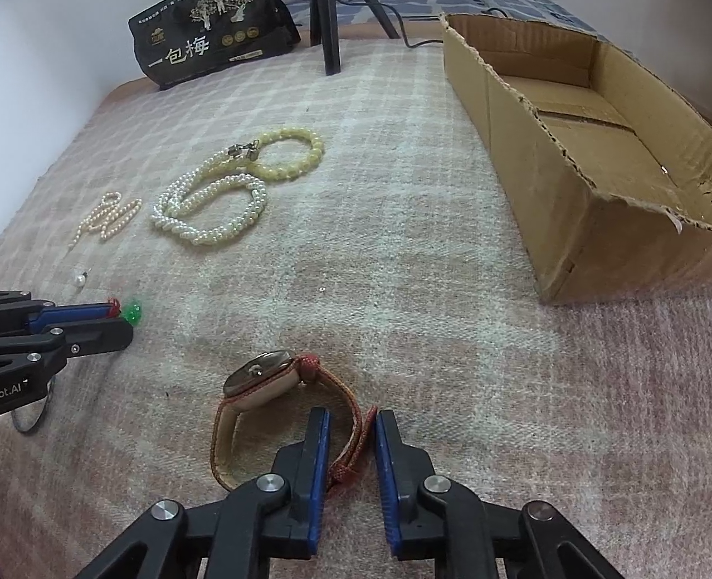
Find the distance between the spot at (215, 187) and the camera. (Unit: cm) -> I'd estimate 20.6cm.
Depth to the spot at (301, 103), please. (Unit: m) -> That's 0.264m.
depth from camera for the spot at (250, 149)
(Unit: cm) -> 21.0cm.
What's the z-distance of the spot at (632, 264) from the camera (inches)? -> Maybe 3.9in.
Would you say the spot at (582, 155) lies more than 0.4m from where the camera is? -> No.
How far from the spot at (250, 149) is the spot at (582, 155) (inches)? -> Somewhere around 8.7in.
